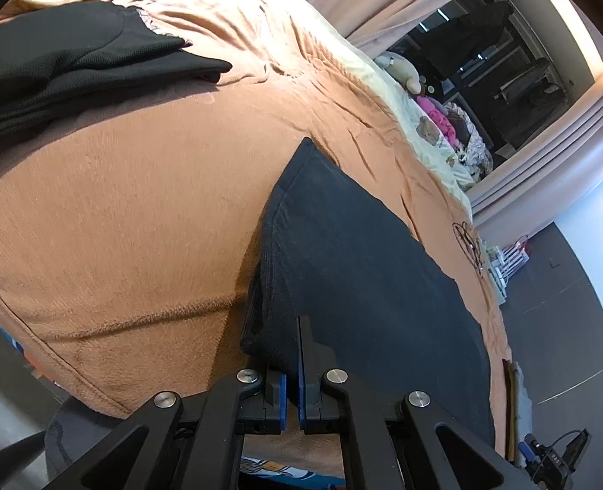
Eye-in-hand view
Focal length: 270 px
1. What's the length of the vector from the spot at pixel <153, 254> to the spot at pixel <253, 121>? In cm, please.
They're about 23.6cm apart.
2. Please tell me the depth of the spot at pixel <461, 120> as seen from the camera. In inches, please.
I'd say 63.6in.
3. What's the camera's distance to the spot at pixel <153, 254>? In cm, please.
That's 14.0cm.
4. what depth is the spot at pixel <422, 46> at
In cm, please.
Maybe 155.4cm.
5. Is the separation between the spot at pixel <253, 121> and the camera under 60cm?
Yes.
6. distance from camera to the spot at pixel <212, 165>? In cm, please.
About 21.5cm.
